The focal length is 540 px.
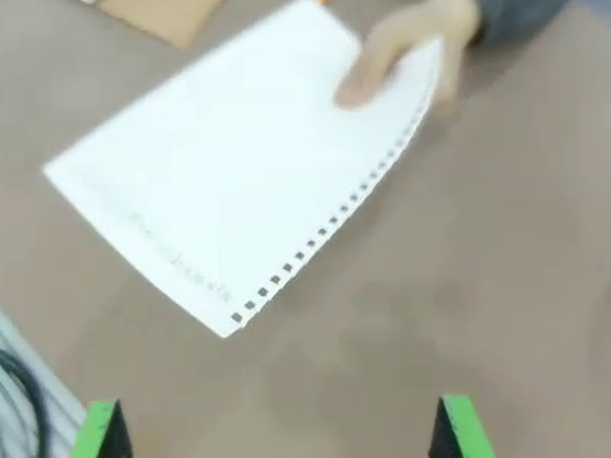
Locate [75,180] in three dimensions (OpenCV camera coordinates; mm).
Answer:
(-118, -26, 263)

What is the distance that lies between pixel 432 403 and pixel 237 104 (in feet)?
0.86

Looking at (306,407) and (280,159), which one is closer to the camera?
(280,159)

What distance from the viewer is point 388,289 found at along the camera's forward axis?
42.3 centimetres

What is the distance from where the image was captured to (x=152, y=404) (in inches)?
17.25

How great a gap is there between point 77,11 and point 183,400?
435 mm

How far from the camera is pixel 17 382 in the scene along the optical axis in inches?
24.27

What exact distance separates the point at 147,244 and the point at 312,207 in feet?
0.27

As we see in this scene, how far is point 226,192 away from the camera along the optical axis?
27.9 cm

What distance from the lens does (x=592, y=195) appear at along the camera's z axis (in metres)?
0.41

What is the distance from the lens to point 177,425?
430mm

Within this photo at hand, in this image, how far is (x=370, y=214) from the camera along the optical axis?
43.8 cm

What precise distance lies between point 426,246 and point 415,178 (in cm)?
5.6

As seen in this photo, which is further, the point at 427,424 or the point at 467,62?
the point at 467,62

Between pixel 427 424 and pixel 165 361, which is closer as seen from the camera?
pixel 427 424

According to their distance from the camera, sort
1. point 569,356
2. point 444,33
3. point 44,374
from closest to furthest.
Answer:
1. point 444,33
2. point 569,356
3. point 44,374

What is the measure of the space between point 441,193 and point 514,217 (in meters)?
0.06

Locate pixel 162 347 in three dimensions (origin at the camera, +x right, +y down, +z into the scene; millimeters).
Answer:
(-122, 101, 446)

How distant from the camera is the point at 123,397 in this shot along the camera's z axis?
17.47 inches

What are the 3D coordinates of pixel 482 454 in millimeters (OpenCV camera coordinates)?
(38, 47, 104)

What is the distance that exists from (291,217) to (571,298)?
26.0cm

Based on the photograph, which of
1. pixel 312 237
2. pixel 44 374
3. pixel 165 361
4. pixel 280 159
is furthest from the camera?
pixel 44 374

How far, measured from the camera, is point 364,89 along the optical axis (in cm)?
32.0
